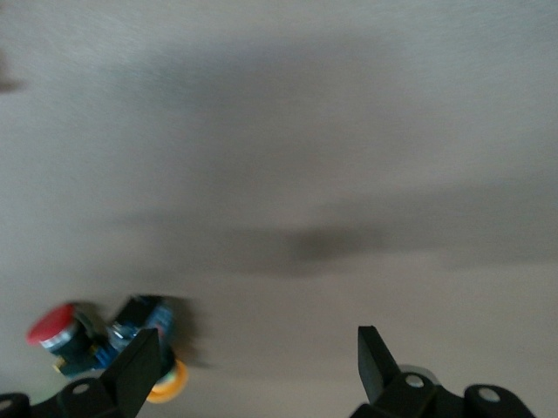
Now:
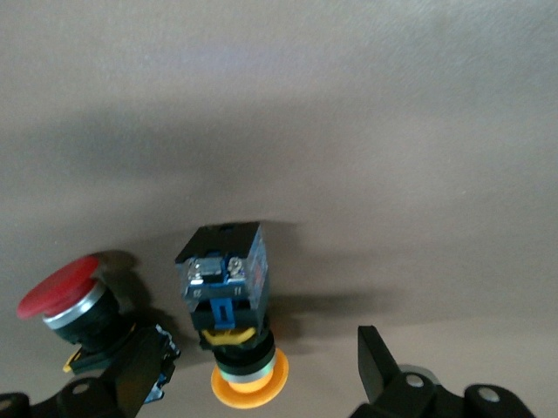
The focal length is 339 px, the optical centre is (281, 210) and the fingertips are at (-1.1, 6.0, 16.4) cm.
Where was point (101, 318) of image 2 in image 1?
[75, 342]
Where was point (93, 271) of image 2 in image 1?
[70, 314]
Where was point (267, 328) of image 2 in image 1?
[170, 351]
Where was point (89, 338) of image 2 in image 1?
[68, 353]
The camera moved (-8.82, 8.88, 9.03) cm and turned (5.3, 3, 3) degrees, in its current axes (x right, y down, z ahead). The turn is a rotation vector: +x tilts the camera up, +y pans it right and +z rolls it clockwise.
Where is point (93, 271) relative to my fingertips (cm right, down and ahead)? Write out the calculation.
Match in image 1: (70, 314)
Lens distortion: small
With the camera's turn undone = (70, 314) rotated by (-5.3, -3, -3) degrees = (43, 366)
Parallax in y = 366 - 271 = 95 px
Pixels from centre = 366 - 210 = 156 px
Depth = (focal length × move down - pixels from centre × move ahead) / parallax = (339 × 8.88 - 156 × 9.03) / 95 = (3010.32 - 1408.68) / 95 = 1601.64 / 95 = 16.9 cm
Right of the camera = (x - centre x) × depth / focal length = (93 - 281) × 16.9 / 339 = -9.4 cm
Down from the camera = (y - centre y) × depth / focal length = (271 - 210) × 16.9 / 339 = 3.0 cm
Offset = (right, down, depth) - fingertips = (-9.4, 3.0, 16.9) - (-1.1, 6.0, 16.4) = (-8.3, -3.0, 0.5) cm
Between the fingers? no
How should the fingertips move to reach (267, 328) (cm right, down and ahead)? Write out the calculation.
Match in image 1: (170, 351)
Lens distortion: small
With the camera's turn undone = (170, 351) rotated by (-5.3, -3, -3) degrees = (153, 399)
Parallax in x = 153 - 267 = -114 px
Pixels from centre = 153 - 281 = -128 px
Depth = (focal length × move right - pixels from centre × move ahead) / parallax = (339 × (-8.82) - (-128) × 9.03) / (-114) = (-2989.98 - (-1155.84)) / (-114) = -1834.14 / (-114) = 16.1 cm
Right of the camera = (x - centre x) × depth / focal length = (267 - 281) × 16.1 / 339 = -0.7 cm
Down from the camera = (y - centre y) × depth / focal length = (328 - 210) × 16.1 / 339 = 5.6 cm
Offset = (right, down, depth) - fingertips = (-0.7, 5.6, 16.1) - (-1.1, 6.0, 16.4) = (0.4, -0.4, -0.3) cm
Between the fingers? yes
